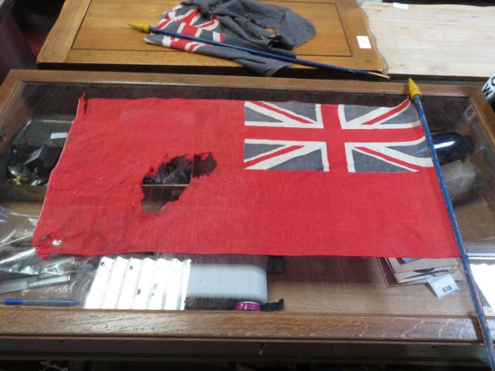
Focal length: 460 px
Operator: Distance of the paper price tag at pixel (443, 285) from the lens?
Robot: 926 millimetres
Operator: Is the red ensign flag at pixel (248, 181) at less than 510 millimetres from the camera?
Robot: nope
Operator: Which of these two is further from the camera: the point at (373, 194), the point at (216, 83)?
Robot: the point at (216, 83)
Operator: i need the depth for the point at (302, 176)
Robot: 1000 millimetres
